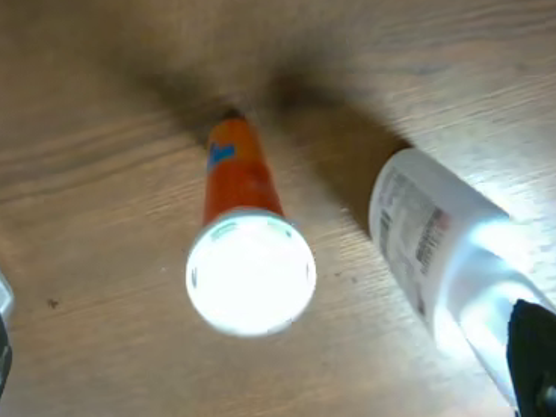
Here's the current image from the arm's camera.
Operator: Would the gripper still be short of the container at pixel [449, 240] after advancing 10 cm in the direction it points? Yes or no?
Robot: no
Operator: Does reaching the container at pixel [449, 240] mean moving the hand left or right?
Robot: right
